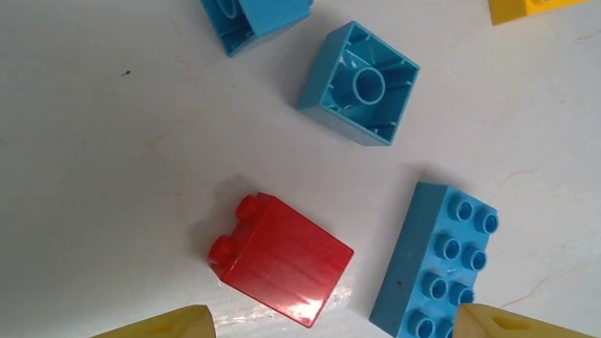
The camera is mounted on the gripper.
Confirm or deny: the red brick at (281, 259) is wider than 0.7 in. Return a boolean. True
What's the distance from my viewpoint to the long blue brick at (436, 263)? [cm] Roughly 16.3 cm
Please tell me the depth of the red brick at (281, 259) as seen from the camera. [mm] Roughly 136 mm
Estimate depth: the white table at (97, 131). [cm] Roughly 12.3 cm
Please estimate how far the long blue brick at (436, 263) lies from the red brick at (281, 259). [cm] Roughly 6.5 cm
